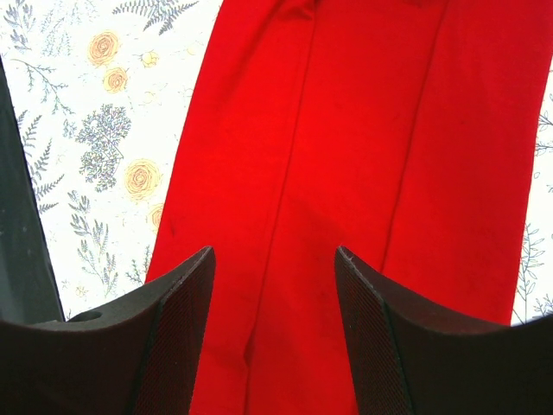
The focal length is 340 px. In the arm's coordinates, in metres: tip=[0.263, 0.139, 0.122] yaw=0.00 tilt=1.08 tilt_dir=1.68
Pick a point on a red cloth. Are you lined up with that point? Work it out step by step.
Red cloth: at (367, 125)
Spot straight below the gripper: (305, 264)
Gap right in the picture ≈ 0.050 m
Gap up in the picture ≈ 0.104 m
Picture right, in the arm's axes = (cos(yaw), sin(yaw)) = (cos(0.00), sin(0.00)) = (1.000, 0.000)
Picture up, in the arm's axes = (-sin(yaw), cos(yaw)) = (0.000, 1.000)
Move = gap right × picture right + gap up × picture up = 0.050 × (1.000, 0.000) + 0.104 × (0.000, 1.000) = (0.050, 0.104) m
Target = tip + move = (0.263, 0.139) + (0.050, 0.104) = (0.313, 0.243) m
Length of the move = √(0.050² + 0.104²) = 0.115 m
Lined up (within 0.02 m)? 0.115 ≥ 0.02, so no
